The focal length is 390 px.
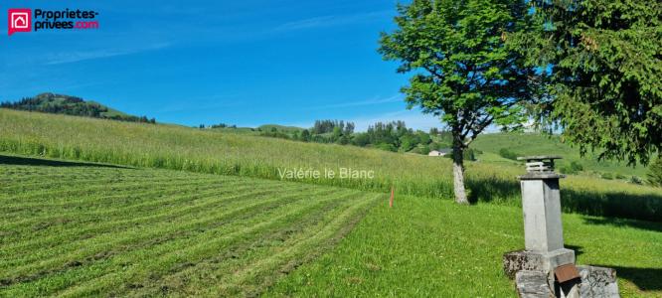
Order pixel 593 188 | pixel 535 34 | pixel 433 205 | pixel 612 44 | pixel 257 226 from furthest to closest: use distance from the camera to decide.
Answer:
pixel 593 188
pixel 433 205
pixel 535 34
pixel 612 44
pixel 257 226

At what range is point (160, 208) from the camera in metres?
12.3

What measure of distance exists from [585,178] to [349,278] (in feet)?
142

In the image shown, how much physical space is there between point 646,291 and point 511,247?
356 cm

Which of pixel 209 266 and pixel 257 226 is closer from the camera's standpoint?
pixel 209 266

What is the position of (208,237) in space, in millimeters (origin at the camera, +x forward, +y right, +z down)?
(9516, -2972, 2154)

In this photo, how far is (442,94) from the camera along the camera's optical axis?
21312 millimetres

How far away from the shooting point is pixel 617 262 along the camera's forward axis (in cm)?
1087

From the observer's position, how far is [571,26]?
1552 cm

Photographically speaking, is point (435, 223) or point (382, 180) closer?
point (435, 223)

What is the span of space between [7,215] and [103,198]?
123 inches

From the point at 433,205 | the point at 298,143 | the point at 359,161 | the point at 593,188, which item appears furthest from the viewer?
the point at 298,143

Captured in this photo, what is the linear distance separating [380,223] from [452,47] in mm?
11594

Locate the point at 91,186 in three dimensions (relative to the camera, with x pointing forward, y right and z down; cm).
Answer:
(1378, -838, 131)

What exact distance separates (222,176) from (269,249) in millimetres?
16296

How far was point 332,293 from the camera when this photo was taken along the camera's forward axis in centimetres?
671

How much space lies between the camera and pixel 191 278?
6703mm

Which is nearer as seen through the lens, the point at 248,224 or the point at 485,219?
the point at 248,224

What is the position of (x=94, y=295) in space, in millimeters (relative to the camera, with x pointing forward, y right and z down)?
(5766, -3463, 2151)

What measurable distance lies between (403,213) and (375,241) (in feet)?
19.3

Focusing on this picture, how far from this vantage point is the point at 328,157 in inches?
1842

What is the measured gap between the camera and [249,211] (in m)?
13.4

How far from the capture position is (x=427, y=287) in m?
7.41
